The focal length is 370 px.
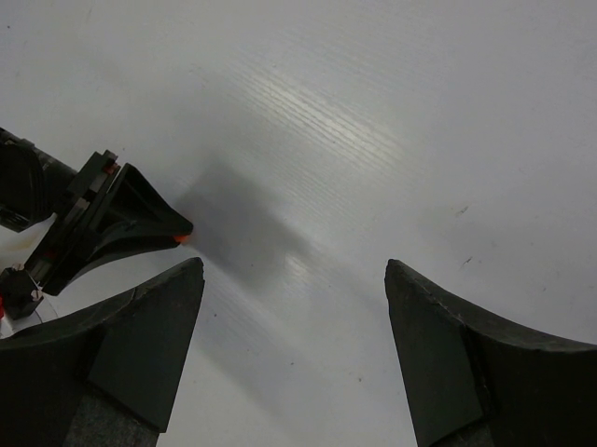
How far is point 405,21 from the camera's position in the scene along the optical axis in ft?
0.898

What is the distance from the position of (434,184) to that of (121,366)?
9.23 inches

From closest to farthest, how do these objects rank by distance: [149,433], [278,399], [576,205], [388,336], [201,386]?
1. [149,433]
2. [576,205]
3. [388,336]
4. [278,399]
5. [201,386]

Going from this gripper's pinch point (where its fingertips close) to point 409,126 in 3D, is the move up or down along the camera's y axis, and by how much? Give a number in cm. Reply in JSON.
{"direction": "up", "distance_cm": 9.0}

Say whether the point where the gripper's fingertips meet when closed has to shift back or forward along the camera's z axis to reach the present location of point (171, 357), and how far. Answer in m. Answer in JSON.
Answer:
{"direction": "back", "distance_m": 0.034}

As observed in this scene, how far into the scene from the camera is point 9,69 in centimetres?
45.1

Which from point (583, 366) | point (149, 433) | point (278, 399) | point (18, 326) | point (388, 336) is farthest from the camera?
point (278, 399)

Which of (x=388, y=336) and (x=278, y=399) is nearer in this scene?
(x=388, y=336)

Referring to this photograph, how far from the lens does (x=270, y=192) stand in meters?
0.316

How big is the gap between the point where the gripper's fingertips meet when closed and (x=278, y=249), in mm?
165

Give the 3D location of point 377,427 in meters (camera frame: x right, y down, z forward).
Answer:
(0.055, 0.160, 0.282)

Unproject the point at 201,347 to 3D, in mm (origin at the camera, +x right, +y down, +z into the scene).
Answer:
(-99, 119, 344)

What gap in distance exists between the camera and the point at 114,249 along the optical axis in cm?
27.5

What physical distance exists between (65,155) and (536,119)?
18.15 inches

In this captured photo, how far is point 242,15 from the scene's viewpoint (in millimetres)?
326

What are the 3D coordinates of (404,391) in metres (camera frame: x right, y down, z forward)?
(0.074, 0.128, 0.274)

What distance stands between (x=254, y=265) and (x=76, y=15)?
0.355m

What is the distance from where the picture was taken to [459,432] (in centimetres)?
7.7

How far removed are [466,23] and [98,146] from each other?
370mm

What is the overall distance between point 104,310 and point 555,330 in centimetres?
26.5

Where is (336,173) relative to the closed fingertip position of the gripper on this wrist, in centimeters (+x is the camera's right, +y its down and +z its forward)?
(3.0, -5.7, 14.5)

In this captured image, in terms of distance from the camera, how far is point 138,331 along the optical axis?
3.70 inches

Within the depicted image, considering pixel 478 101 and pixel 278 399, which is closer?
pixel 478 101

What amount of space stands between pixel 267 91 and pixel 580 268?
268mm

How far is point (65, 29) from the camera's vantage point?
41.3 cm

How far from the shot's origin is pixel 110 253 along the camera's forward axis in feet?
0.895

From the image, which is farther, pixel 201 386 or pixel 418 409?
pixel 201 386
